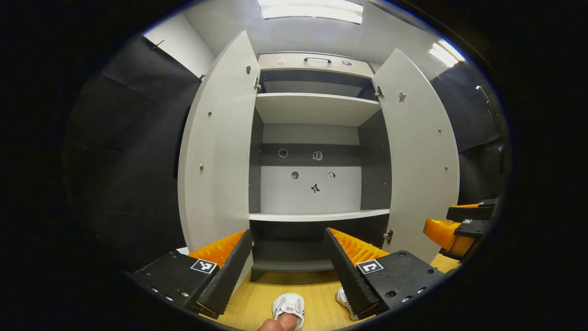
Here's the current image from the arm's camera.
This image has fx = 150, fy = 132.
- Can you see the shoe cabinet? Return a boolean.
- True
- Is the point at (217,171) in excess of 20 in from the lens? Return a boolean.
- False
